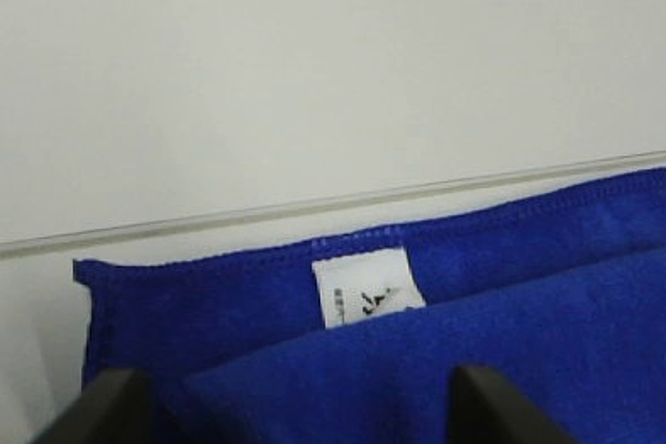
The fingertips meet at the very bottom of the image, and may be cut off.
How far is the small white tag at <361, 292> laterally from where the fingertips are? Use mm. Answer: 17 millimetres right.
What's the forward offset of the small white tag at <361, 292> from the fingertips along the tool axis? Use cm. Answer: 8.1 centimetres.
